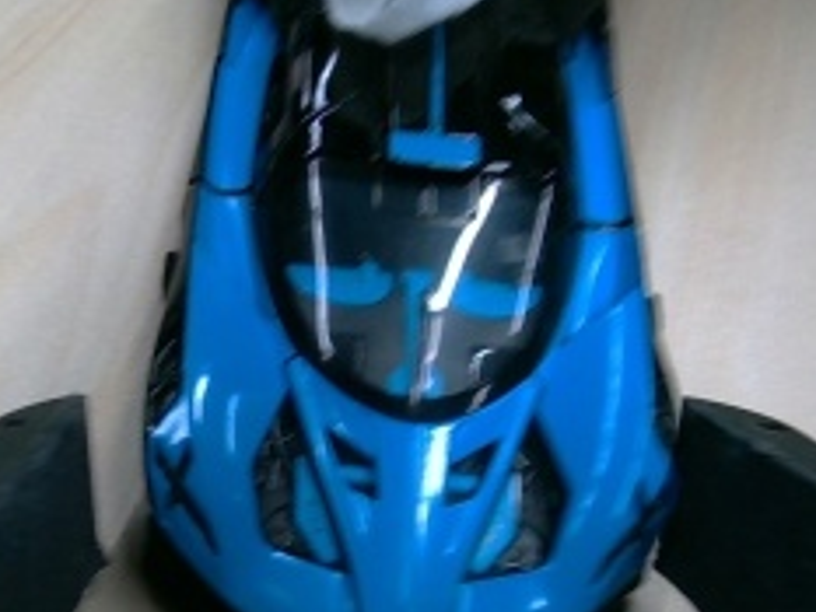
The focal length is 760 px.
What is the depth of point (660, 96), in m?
0.149
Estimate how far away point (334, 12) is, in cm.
8.9
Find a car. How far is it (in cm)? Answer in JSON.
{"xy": [411, 480], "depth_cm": 9.5}
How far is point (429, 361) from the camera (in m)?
0.098
